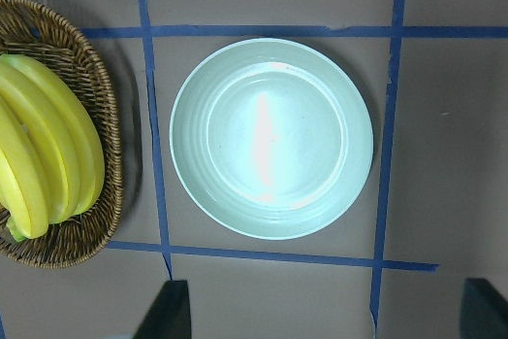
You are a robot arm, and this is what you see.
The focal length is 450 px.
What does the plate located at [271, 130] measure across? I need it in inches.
Looks like 7.7 inches.
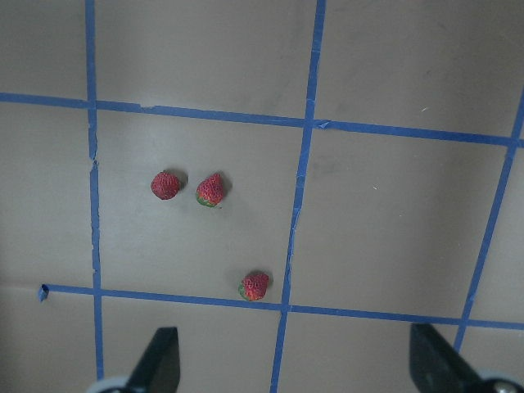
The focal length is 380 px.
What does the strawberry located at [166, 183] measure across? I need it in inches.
Looks like 1.2 inches.
